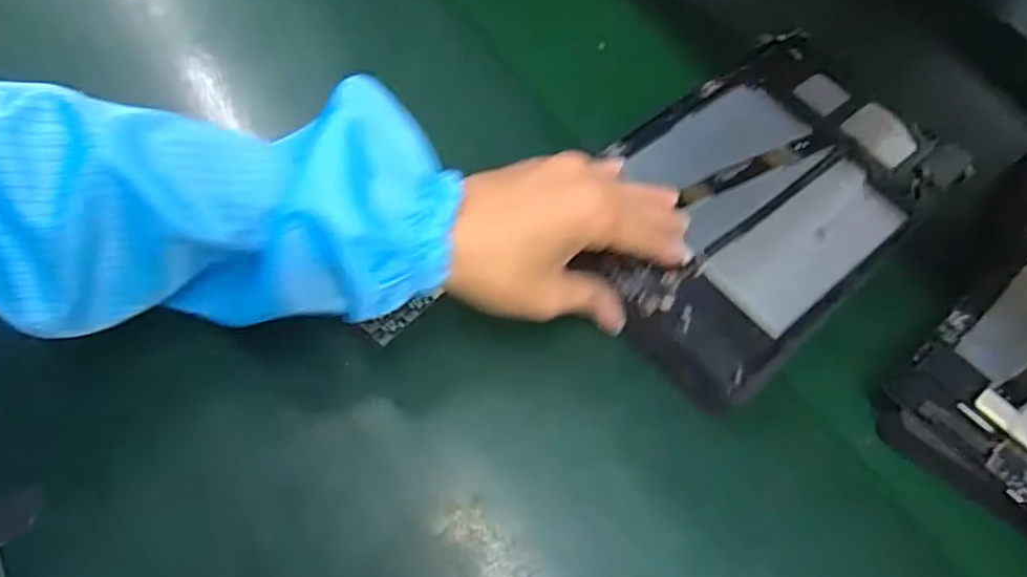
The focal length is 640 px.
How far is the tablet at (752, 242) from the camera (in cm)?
36.9
